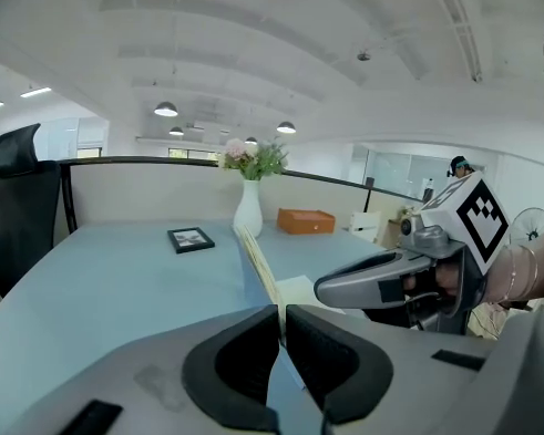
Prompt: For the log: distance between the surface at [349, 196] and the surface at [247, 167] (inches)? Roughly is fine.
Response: 35 inches

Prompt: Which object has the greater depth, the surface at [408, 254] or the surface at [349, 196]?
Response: the surface at [349, 196]

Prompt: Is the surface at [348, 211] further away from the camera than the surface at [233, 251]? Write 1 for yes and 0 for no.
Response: 1

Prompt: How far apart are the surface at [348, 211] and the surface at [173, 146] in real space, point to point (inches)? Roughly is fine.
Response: 239 inches

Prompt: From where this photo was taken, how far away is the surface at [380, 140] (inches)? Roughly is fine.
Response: 124 inches

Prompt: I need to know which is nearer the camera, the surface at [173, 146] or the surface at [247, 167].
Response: the surface at [247, 167]

